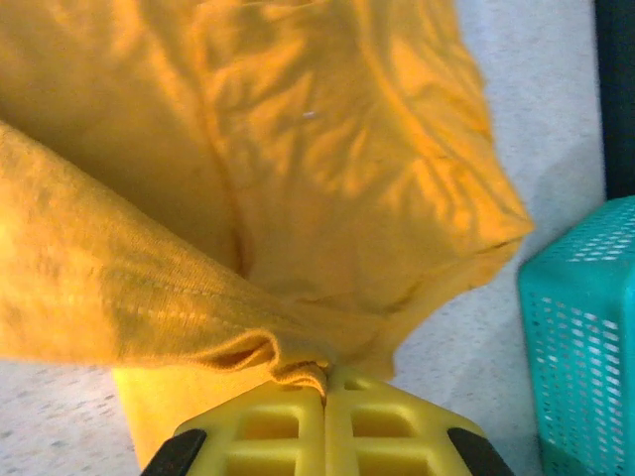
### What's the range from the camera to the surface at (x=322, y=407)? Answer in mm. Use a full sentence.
The camera sees the surface at (x=322, y=407) at a depth of 70mm.

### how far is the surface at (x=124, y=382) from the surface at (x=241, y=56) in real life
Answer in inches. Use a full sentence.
The segment joining the surface at (x=241, y=56) and the surface at (x=124, y=382) has a length of 7in.

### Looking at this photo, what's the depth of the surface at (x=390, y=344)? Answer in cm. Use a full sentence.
Relative to the camera, the surface at (x=390, y=344) sits at a depth of 29cm.

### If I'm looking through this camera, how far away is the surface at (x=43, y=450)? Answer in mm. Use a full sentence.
The surface at (x=43, y=450) appears at a camera distance of 177mm.

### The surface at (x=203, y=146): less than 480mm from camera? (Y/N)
Y

